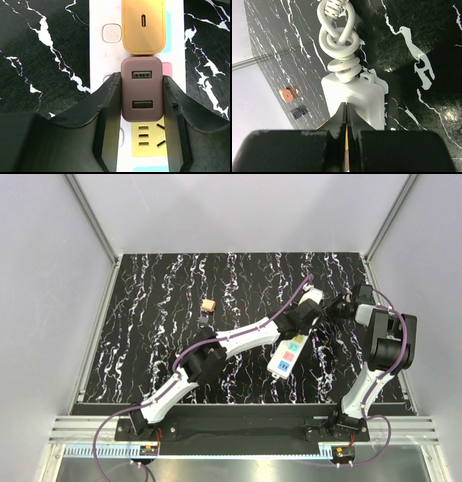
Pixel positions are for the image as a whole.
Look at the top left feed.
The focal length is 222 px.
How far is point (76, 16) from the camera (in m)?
0.21
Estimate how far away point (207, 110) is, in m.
0.09
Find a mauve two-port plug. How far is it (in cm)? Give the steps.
Pixel: (141, 107)
Edge pixels: (141, 56), (142, 121)
Size in the image = √((142 - 141)² + (121 - 56)²) = 65 px
True size ≈ 3.9 cm
Depth = focal length × true size / size in the image = 222 × 3.9 / 65 = 13.3 cm
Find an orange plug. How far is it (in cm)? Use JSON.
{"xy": [142, 21], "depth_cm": 14.0}
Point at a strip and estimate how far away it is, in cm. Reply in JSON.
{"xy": [100, 0], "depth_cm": 18.1}
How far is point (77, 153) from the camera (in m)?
0.05
